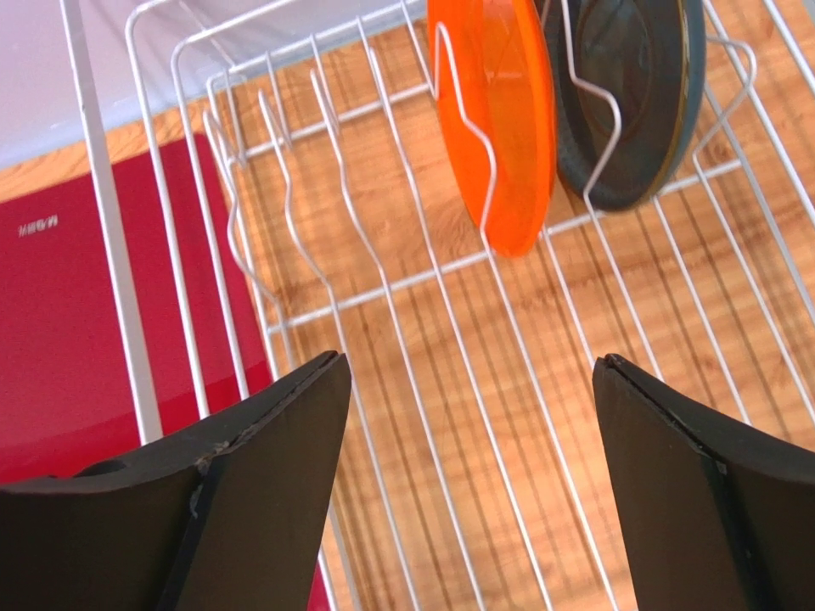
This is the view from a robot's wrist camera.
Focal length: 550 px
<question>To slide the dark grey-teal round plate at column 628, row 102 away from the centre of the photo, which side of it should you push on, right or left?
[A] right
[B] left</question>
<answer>B</answer>
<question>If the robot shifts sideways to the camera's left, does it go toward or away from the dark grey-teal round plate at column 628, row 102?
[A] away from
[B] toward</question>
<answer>A</answer>
